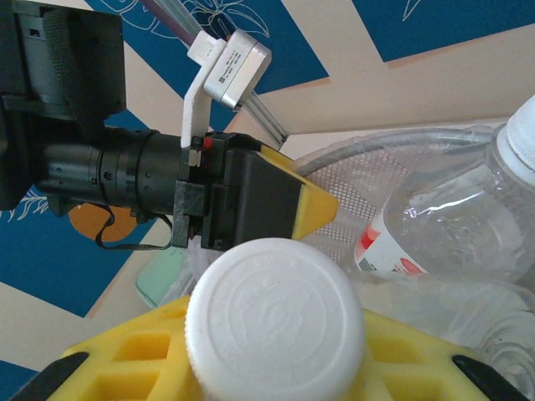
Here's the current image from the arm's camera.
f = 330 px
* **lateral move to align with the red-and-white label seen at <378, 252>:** Right 0.056 meters.
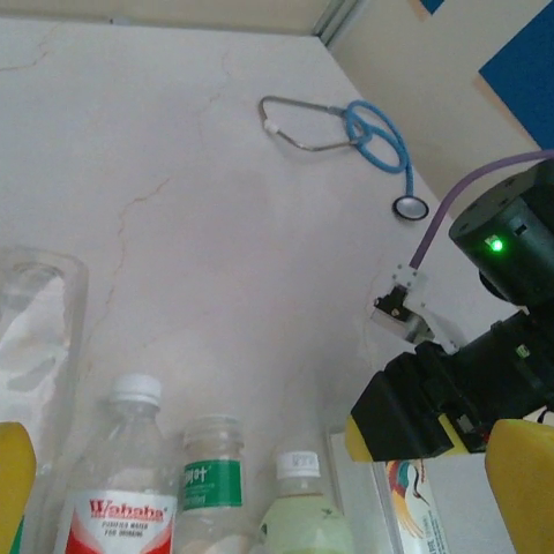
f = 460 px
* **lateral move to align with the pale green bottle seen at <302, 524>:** Right 0.030 meters.
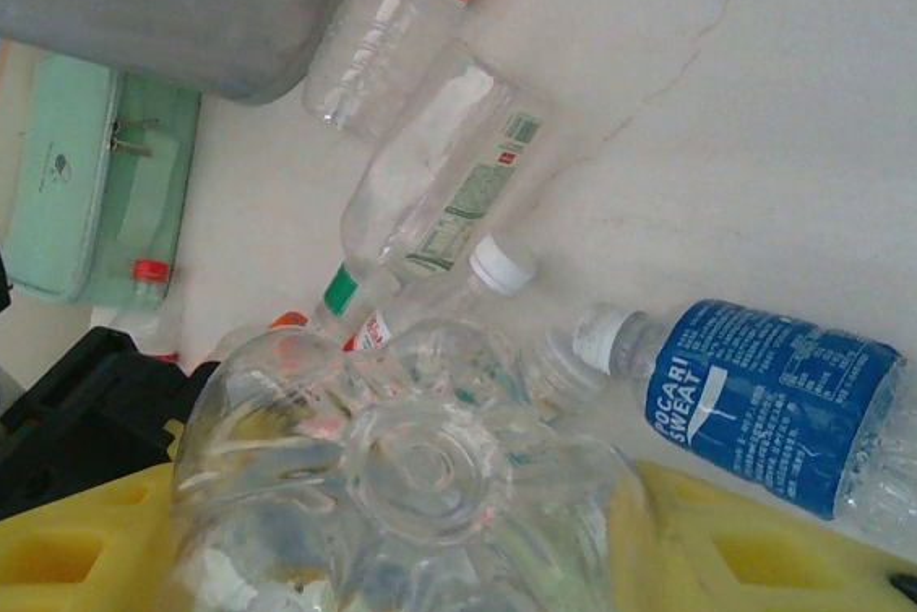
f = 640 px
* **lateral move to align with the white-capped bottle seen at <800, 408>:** Right 0.132 meters.
